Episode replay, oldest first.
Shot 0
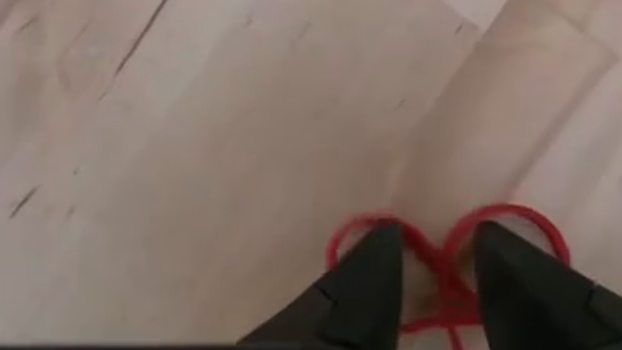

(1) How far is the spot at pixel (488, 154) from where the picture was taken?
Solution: 3.9 inches
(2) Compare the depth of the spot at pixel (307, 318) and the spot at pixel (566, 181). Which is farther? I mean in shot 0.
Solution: the spot at pixel (566, 181)
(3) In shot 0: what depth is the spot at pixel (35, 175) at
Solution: 4.5 inches
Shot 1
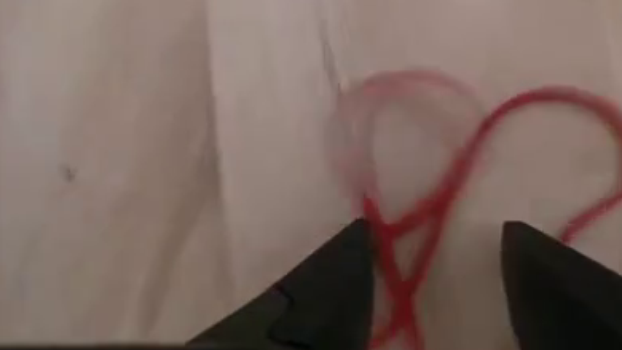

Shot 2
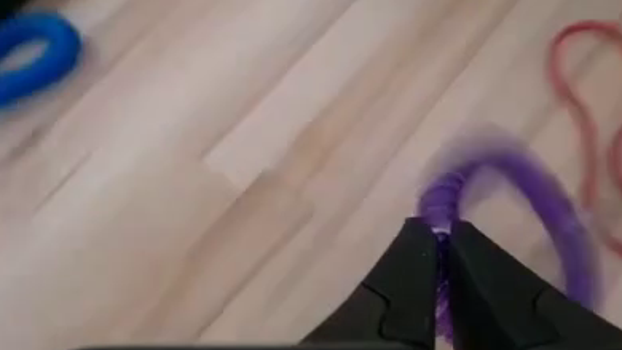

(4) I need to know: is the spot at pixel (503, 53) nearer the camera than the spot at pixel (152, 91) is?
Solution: yes
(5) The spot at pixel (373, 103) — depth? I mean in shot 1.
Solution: 4.5 inches
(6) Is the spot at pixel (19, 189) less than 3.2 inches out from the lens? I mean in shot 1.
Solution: no
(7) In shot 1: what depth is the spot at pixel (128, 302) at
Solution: 4.5 inches
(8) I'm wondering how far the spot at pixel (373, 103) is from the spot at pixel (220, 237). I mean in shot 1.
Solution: 1.7 inches
